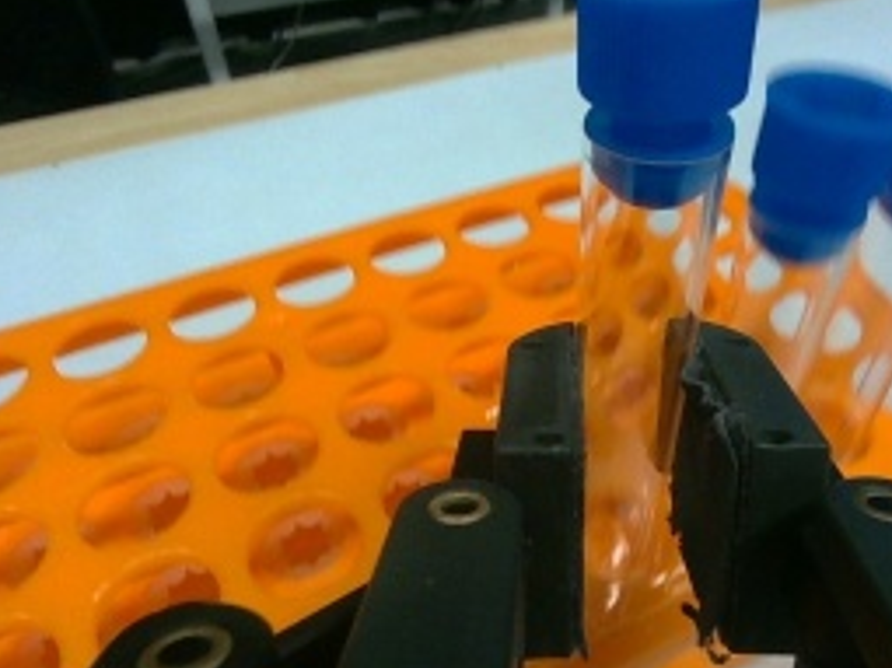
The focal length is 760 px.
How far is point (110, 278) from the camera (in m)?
0.25
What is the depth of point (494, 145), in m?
0.32
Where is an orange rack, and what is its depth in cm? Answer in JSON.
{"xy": [141, 456], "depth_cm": 13.4}
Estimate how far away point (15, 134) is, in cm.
36.0
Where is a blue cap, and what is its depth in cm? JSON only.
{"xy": [837, 120], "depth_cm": 8.0}
